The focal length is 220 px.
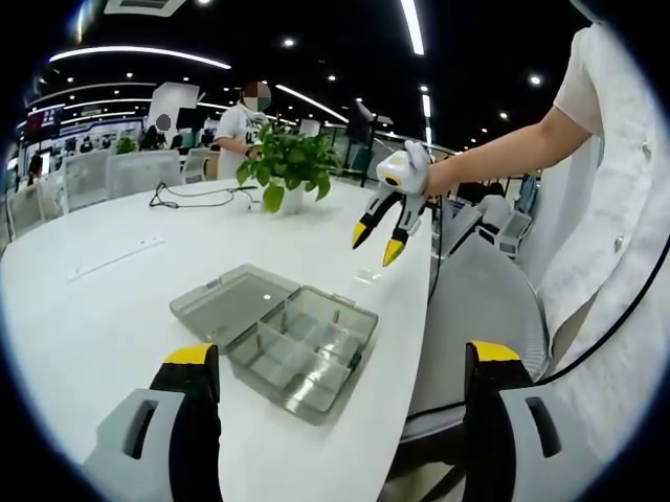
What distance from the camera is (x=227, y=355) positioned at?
177mm

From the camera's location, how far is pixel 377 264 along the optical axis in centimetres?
53.6

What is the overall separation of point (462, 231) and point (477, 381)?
1.415 m

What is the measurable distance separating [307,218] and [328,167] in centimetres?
19.0

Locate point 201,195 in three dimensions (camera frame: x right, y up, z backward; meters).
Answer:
(-0.590, 0.234, -0.792)

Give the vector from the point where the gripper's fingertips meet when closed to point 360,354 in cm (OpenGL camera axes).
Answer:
(2.0, -5.6, -10.7)

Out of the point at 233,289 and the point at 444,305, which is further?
the point at 444,305

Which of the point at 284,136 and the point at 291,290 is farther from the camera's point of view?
the point at 284,136

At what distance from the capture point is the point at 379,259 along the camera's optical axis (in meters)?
0.559

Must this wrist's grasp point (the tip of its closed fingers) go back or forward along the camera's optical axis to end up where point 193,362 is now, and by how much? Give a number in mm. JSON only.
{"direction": "back", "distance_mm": 46}

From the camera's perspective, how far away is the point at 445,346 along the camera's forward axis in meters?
0.267

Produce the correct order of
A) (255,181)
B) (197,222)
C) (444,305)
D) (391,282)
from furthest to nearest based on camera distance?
(255,181), (197,222), (391,282), (444,305)

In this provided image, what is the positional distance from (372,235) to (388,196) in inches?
13.98

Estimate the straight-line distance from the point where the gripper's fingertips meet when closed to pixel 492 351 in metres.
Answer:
0.081

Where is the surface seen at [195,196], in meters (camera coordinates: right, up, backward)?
(-0.606, 0.226, -0.766)

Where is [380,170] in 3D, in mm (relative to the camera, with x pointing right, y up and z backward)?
(64, 123, -324)

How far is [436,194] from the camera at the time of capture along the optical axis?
0.360 metres

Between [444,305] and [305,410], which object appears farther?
[444,305]

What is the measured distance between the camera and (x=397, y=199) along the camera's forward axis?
37.7 cm

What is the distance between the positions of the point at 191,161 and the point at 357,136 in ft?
6.578

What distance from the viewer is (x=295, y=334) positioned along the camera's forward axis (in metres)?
0.279

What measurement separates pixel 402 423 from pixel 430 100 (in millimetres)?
5148

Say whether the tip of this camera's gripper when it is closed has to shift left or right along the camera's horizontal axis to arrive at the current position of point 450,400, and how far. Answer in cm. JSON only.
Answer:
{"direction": "right", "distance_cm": 11.2}

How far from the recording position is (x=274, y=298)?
0.301 meters

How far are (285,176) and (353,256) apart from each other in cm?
33.5

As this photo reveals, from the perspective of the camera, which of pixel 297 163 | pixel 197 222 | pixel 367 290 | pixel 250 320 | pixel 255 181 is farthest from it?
pixel 255 181

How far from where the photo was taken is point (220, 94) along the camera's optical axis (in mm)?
3847
